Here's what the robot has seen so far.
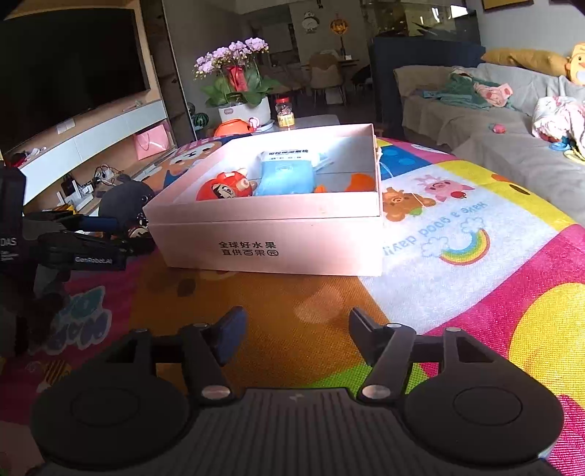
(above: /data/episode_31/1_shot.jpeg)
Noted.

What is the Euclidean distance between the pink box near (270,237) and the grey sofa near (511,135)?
99.5 centimeters

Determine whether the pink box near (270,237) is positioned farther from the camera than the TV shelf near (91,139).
nope

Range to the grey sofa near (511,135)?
67.8 centimeters

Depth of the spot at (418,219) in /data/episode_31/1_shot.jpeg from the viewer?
23.5 centimeters

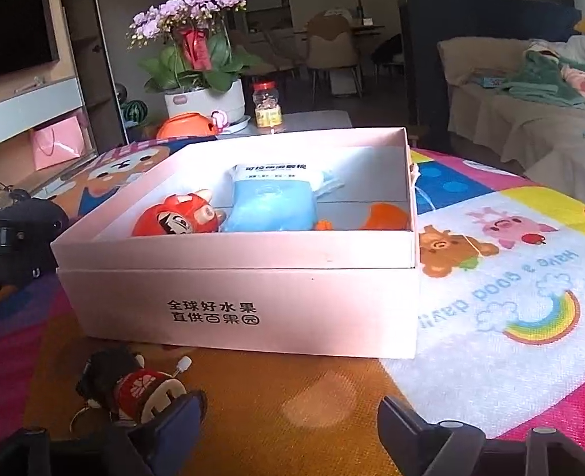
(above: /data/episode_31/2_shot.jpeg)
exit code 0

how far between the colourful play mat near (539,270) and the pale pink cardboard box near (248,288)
18.0 centimeters

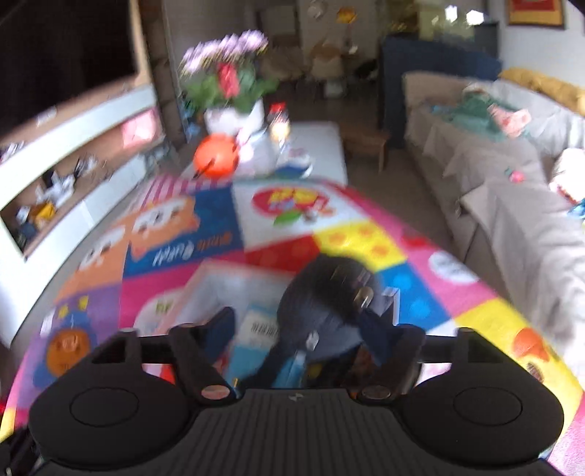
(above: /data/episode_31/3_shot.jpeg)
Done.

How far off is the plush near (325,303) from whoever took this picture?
15.2 centimeters

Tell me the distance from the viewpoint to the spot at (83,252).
130.3 centimeters

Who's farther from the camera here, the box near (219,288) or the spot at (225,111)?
the spot at (225,111)

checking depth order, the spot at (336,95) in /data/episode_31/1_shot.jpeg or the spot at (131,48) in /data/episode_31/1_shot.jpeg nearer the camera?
the spot at (131,48) in /data/episode_31/1_shot.jpeg

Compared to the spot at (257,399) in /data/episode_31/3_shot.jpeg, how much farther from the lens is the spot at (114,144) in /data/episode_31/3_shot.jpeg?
179.2 centimeters

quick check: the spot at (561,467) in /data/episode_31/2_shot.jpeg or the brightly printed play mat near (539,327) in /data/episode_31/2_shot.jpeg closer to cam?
the spot at (561,467) in /data/episode_31/2_shot.jpeg

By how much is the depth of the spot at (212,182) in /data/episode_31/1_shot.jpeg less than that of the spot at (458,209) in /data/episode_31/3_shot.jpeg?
51.6 centimeters

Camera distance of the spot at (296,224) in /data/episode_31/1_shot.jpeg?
18.2 centimeters

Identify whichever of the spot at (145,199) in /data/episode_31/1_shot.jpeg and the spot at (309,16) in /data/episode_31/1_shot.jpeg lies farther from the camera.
the spot at (309,16) in /data/episode_31/1_shot.jpeg

